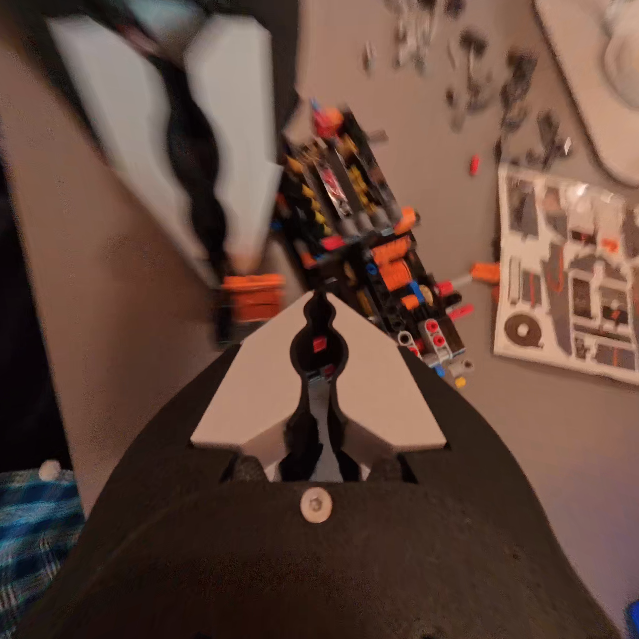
Is the gap between the camera and the spot at pixel [396, 144] smaller than 15 inches?
A. No B. Yes
-> B
how far is the spot at pixel [507, 463] from the model at pixel [349, 221] in real life
A. 4.6 inches B. 2.2 inches C. 1.1 inches
-> A
how much deeper in the frame is the sticker sheet at pixel [567, 273] than the model at pixel [349, 221]
A. 2.2 inches B. 4.3 inches
-> A
Can you tell if the spot at pixel [100, 238] is more than 8.3 inches away from the camera?
A. No B. Yes
-> A
Of the spot at pixel [566, 443] and the small red pin at pixel [475, 164], which lies nearer to the camera?
A. the spot at pixel [566, 443] B. the small red pin at pixel [475, 164]
-> A
